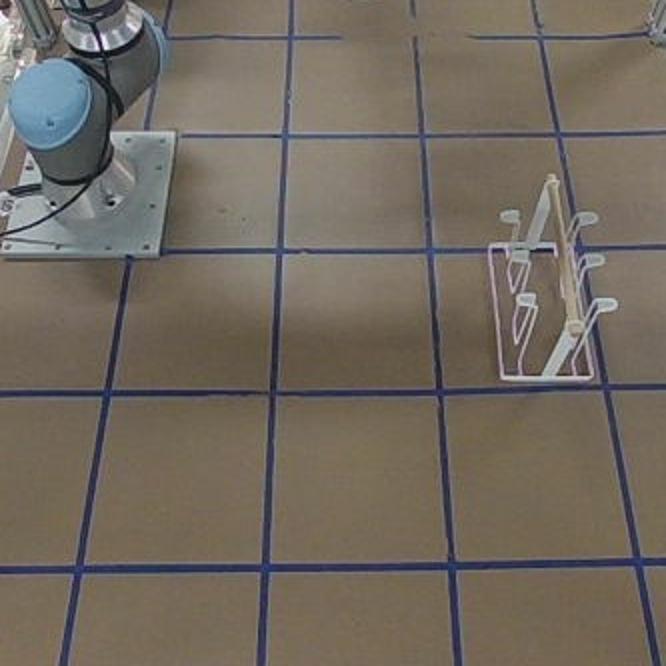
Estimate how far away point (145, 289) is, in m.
1.150
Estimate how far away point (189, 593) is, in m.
0.931
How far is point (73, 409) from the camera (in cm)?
105.2
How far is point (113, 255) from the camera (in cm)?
118.0
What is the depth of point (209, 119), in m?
1.318
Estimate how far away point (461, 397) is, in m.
1.057
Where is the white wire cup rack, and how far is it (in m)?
(543, 319), 1.116 m
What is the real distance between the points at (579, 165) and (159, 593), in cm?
92.9
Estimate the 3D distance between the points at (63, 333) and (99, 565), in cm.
34.9
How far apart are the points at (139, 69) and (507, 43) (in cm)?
69.9
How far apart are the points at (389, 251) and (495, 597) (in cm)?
52.8
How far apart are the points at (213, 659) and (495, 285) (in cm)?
64.8
